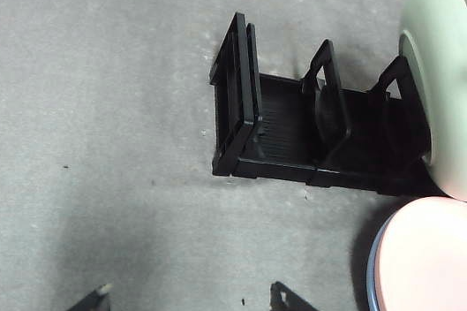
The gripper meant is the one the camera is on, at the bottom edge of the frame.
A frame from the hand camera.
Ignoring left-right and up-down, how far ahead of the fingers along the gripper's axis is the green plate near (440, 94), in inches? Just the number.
7.8
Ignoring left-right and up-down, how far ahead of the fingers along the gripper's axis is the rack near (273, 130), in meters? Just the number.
0.293
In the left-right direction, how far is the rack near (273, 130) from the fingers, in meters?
right: 0.080
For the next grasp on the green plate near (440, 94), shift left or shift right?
right
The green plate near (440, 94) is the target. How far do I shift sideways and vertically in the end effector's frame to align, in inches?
right: 7.2, up: 1.6
